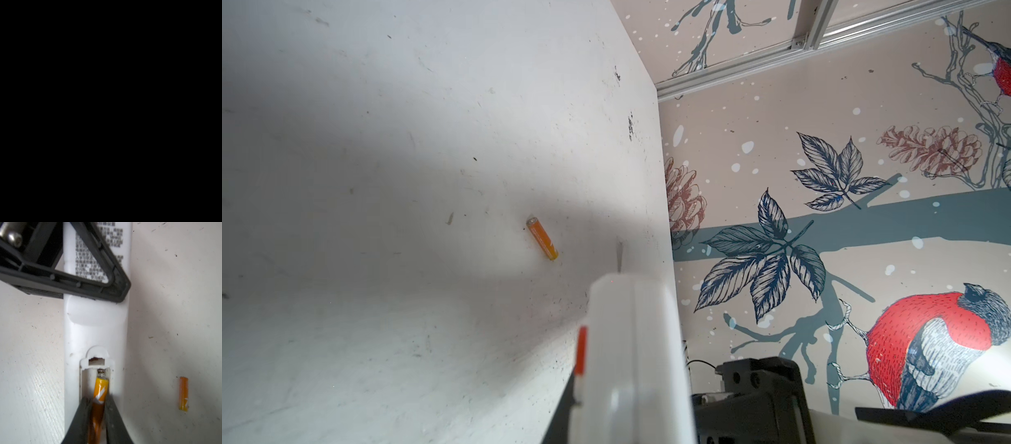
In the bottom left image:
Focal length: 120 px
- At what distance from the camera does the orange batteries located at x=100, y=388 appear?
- Approx. 90 millimeters
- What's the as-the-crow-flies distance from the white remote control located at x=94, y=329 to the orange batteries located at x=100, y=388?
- Approx. 41 millimeters
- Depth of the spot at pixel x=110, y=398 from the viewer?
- Approx. 89 millimeters
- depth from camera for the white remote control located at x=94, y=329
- Approx. 84 millimeters
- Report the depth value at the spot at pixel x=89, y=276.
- Approx. 76 millimeters
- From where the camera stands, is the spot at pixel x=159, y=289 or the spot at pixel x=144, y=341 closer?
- The spot at pixel x=144, y=341
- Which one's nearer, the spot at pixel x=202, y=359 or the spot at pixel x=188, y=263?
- The spot at pixel x=202, y=359
